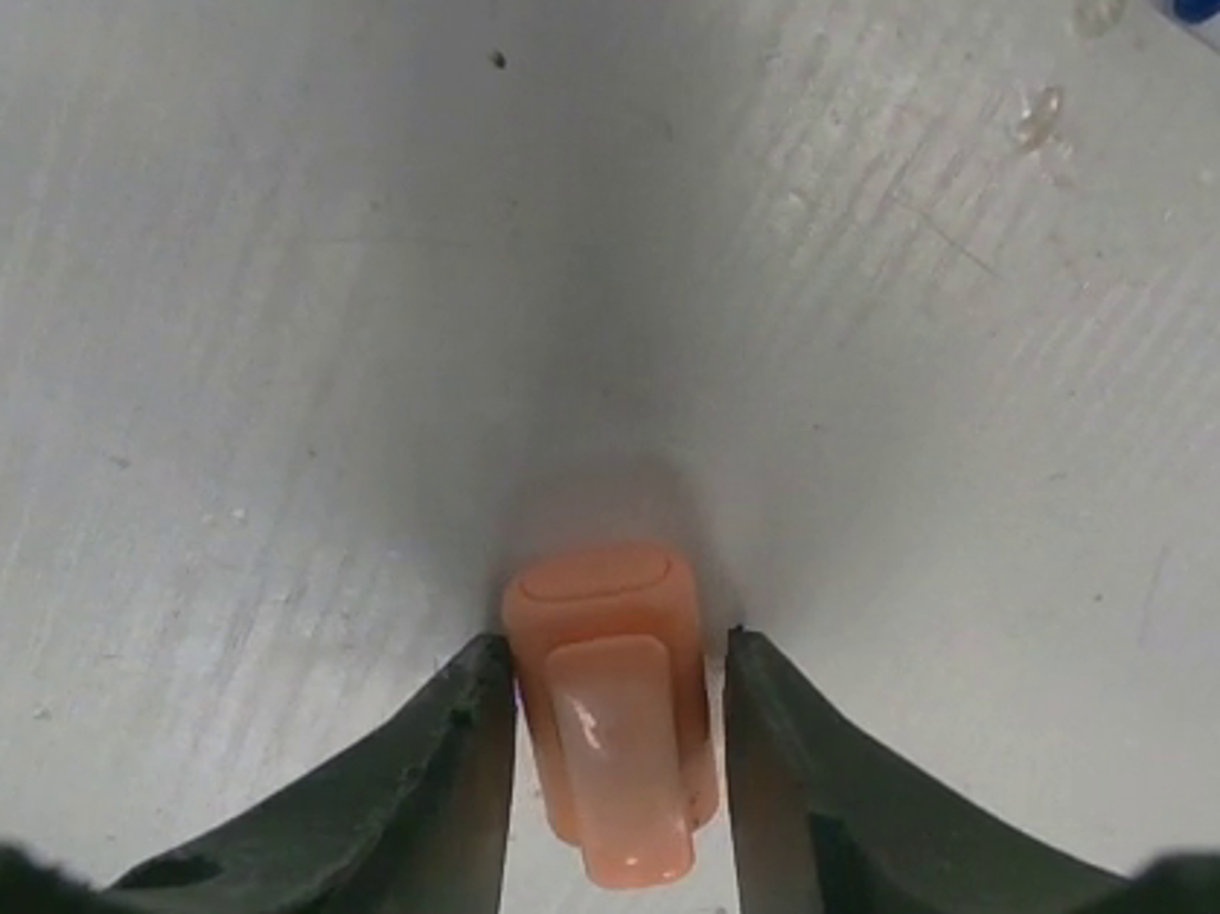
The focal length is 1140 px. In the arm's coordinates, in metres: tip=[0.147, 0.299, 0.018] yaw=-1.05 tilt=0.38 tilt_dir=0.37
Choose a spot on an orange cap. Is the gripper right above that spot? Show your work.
Orange cap: at (604, 624)
Going straight down, the gripper lands at: (619, 657)
Offset right in the picture ≈ -0.002 m
Offset up in the picture ≈ 0.010 m
Picture right, in the arm's axes = (cos(yaw), sin(yaw)) = (cos(-1.05), sin(-1.05)) = (0.498, -0.867)
Picture up, in the arm's axes = (-sin(yaw), cos(yaw)) = (0.867, 0.498)
Move = offset right · picture right + offset up · picture up = -0.002 · (0.498, -0.867) + 0.010 · (0.867, 0.498) = (0.008, 0.007) m
Target = tip + move = (0.147, 0.299) + (0.008, 0.007) = (0.155, 0.306) m
Distance to move = √(0.008² + 0.007²) = 0.011 m
Lined up (within 0.02 m)? 0.011 < 0.02, so yes
